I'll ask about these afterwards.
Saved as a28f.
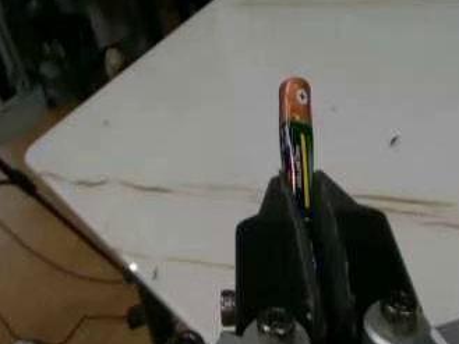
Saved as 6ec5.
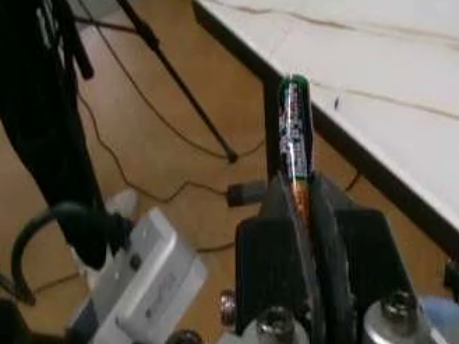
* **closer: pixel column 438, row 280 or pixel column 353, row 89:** pixel column 353, row 89
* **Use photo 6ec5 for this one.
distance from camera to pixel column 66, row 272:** 149 centimetres
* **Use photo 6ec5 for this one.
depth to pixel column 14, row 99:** 104 centimetres
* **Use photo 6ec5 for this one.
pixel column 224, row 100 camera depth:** 189 centimetres
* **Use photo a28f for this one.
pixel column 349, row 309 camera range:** 10 centimetres
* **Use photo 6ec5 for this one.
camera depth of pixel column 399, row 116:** 35 centimetres
